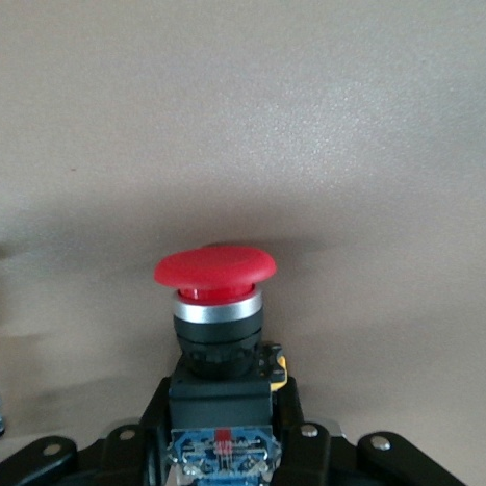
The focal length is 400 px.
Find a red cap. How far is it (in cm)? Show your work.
Pixel: (221, 275)
Endpoints: (154, 274), (272, 274)
Apparent size = 272 - 154 = 118 px
True size ≈ 3.7 cm
Distance from the camera = focal length × true size / apparent size = 400 × 3.7 / 118 = 12.5 cm
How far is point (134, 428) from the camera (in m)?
0.12
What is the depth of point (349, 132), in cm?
14.2
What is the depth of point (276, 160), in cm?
14.4
